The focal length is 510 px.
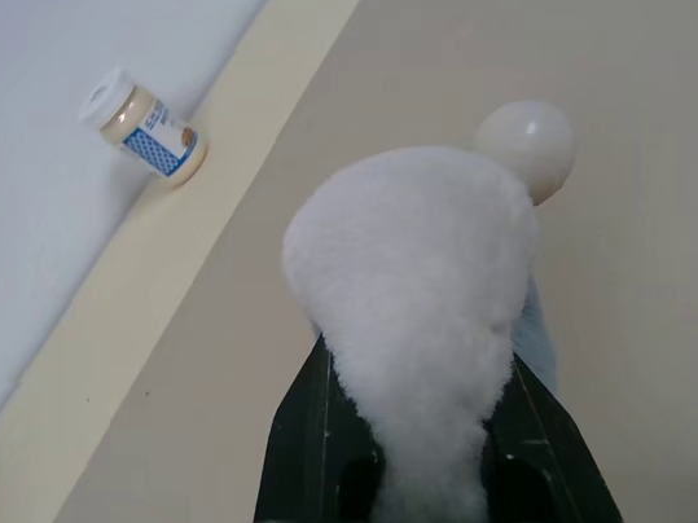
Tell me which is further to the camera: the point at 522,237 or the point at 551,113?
the point at 551,113

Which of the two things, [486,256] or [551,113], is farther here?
[551,113]

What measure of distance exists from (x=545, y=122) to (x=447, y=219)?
1.96 inches

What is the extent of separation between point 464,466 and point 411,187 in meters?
0.039

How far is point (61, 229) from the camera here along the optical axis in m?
0.548

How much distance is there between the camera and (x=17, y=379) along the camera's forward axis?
21.34 inches

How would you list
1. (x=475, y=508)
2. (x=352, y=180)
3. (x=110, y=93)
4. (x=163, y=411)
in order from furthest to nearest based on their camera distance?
(x=110, y=93) > (x=163, y=411) > (x=352, y=180) > (x=475, y=508)

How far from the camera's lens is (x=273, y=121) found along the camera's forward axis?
43.2 cm

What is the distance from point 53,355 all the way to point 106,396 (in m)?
0.153

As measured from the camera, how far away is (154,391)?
33.2 cm

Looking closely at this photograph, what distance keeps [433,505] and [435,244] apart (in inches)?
1.29

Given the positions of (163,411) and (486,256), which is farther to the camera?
(163,411)

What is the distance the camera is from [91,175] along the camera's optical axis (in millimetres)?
553

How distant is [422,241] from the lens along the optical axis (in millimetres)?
69

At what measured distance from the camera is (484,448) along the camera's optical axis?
0.200 feet

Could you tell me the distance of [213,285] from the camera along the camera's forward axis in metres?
0.355

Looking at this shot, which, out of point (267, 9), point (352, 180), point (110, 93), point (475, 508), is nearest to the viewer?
point (475, 508)

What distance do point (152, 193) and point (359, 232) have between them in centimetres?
51.1

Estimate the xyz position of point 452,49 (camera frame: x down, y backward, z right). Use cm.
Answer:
(-13.3, -32.3, 6.5)

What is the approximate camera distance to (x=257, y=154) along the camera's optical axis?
0.420m

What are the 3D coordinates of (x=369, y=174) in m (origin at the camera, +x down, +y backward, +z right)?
(-0.013, -0.079, 0.003)

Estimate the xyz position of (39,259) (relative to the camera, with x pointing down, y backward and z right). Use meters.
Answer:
(-0.002, -0.543, -0.327)

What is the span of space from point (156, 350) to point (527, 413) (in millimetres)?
340
